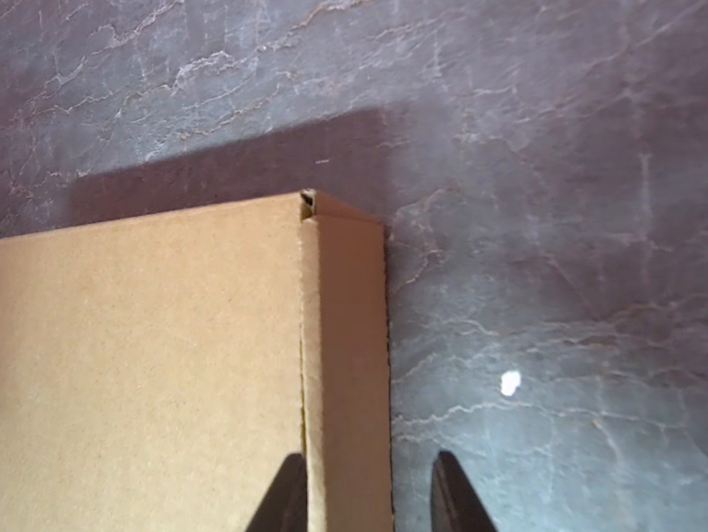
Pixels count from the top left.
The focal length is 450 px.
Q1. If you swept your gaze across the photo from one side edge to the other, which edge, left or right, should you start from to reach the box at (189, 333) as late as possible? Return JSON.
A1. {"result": "right"}

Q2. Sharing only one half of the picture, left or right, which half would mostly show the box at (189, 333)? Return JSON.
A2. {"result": "left"}

